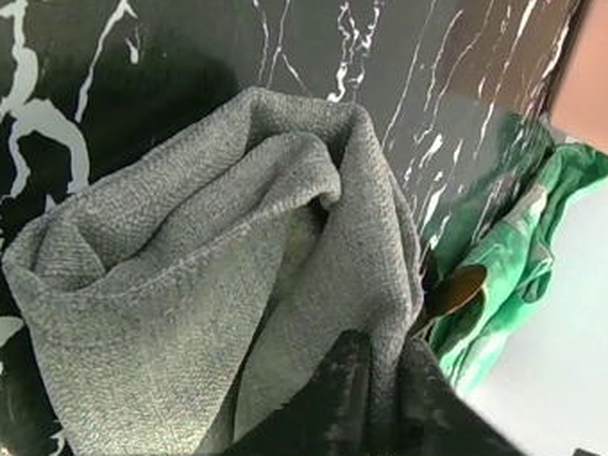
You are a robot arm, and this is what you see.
teleop check: sideways distance from claw to the grey cloth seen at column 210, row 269 (cm)?
Answer: Left by 3.2 centimeters
